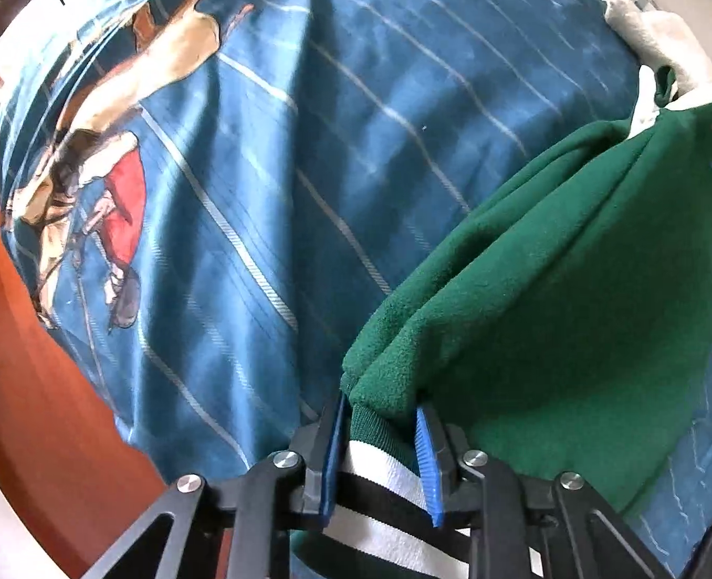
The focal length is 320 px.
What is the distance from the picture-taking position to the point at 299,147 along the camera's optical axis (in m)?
0.14

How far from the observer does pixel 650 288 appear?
0.12 meters

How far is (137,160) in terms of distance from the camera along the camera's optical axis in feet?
0.43

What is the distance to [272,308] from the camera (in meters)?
0.13

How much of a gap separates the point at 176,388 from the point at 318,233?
9.7cm

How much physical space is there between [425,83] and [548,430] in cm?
19.5

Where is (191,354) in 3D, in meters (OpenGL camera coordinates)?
(-0.075, -0.028, -0.130)

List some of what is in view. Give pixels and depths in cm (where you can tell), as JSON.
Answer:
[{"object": "green sweater", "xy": [557, 292], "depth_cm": 11.6}, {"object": "blue striped bedsheet", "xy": [279, 166], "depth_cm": 12.9}, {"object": "orange floor", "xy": [32, 376]}, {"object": "white collar", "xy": [646, 109]}]

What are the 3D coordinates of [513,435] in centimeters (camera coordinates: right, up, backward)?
(7.1, -6.5, -12.1)

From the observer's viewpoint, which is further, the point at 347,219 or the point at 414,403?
the point at 347,219

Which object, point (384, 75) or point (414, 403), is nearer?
point (414, 403)

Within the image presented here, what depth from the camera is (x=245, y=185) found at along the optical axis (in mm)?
130

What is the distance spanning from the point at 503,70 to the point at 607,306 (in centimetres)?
16.5

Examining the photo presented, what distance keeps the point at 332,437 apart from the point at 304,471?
0.048 ft

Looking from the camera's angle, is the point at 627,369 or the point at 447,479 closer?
the point at 447,479

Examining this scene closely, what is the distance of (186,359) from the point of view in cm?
12.9

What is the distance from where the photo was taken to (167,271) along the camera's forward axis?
0.13 metres

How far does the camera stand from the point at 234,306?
0.421ft
